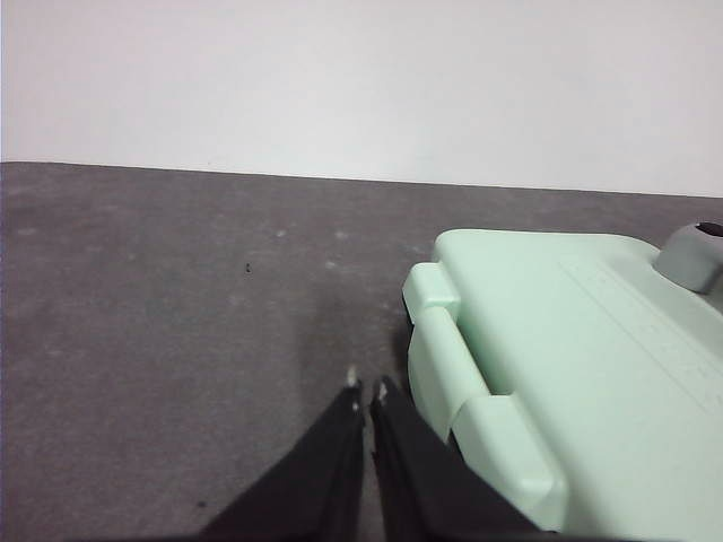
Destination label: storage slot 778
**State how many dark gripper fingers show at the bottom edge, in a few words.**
Two gripper fingers

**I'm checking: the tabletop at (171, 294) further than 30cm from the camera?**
yes

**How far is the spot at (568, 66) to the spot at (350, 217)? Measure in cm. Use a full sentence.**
The spot at (350, 217) lies at a distance from the spot at (568, 66) of about 37.7cm.

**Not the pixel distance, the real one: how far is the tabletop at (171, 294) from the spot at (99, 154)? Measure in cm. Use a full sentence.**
The tabletop at (171, 294) and the spot at (99, 154) are 35.6cm apart.

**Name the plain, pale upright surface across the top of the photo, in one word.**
Wall

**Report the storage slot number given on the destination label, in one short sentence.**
The storage slot number is 778.

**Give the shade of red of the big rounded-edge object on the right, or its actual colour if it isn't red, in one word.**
Mint

